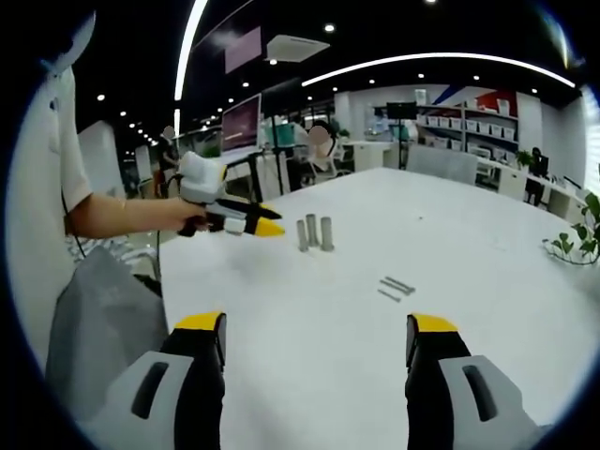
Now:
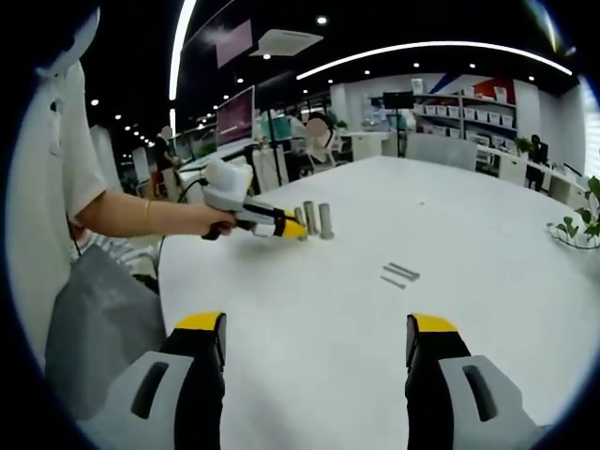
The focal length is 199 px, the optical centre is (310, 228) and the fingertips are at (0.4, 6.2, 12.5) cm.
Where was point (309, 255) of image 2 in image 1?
[310, 266]
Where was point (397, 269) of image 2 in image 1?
[393, 283]
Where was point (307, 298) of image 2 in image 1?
[307, 307]
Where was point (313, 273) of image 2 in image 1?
[313, 283]
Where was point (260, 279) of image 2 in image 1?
[260, 286]
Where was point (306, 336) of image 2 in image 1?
[305, 342]
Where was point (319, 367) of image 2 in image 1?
[317, 372]
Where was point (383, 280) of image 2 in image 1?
[380, 293]
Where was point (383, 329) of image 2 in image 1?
[379, 339]
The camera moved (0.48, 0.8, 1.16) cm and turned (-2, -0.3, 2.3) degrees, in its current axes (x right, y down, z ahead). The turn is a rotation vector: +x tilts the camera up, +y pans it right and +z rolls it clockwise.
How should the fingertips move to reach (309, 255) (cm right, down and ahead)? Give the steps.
In image 1: (310, 266)
Lens distortion: small
With the camera's turn undone = (310, 266) rotated by (2, 0.3, -2.3) degrees = (312, 259)
Disparity in y = 259 − 255 = 4 px, too small to triangulate
Depth ≈ 33.1 cm
Right of the camera ≈ 0.0 cm
Down from the camera ≈ 4.5 cm
Offset = (right, down, depth) − fingertips = (0.0, 4.5, 33.1) − (0.4, 6.2, 12.5) = (-0.4, -1.7, 20.6) cm
Between the fingers? no
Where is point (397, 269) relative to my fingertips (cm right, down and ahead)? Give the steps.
In image 1: (393, 283)
Lens distortion: small
With the camera's turn undone = (393, 283) rotated by (2, 0.3, -2.3) degrees = (395, 272)
Disparity in y = 272 − 269 = 3 px, too small to triangulate
Depth ≈ 26.7 cm
Right of the camera ≈ 12.9 cm
Down from the camera ≈ 6.0 cm
Offset = (right, down, depth) − fingertips = (12.9, 6.0, 26.7) − (0.4, 6.2, 12.5) = (12.5, -0.2, 14.2) cm
Between the fingers? no
